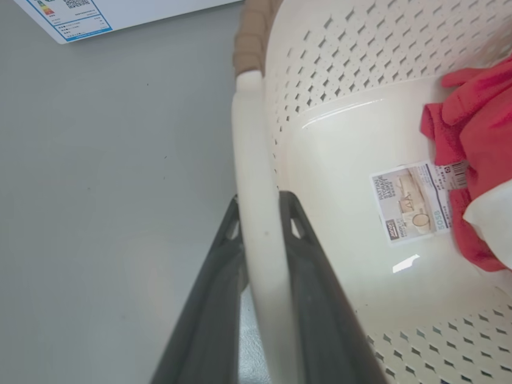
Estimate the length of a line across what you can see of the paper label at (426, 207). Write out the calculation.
Actual span ≈ 5.6 cm
Opposite edges: (417, 163), (432, 234)
Span in pixels = √((432 - 417)² + (234 - 163)²) = 73 px
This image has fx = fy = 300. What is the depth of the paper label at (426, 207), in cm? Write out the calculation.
Depth = focal length × actual span / span in pixels = 300 × 5.6 / 73 = 23.0 cm
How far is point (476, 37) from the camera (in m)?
0.19
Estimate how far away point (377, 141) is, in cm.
23.7
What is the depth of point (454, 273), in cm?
22.0
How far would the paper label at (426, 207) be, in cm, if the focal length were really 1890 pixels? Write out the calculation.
Depth = focal length × actual span / span in pixels = 1890 × 5.6 / 73 = 145.0 cm
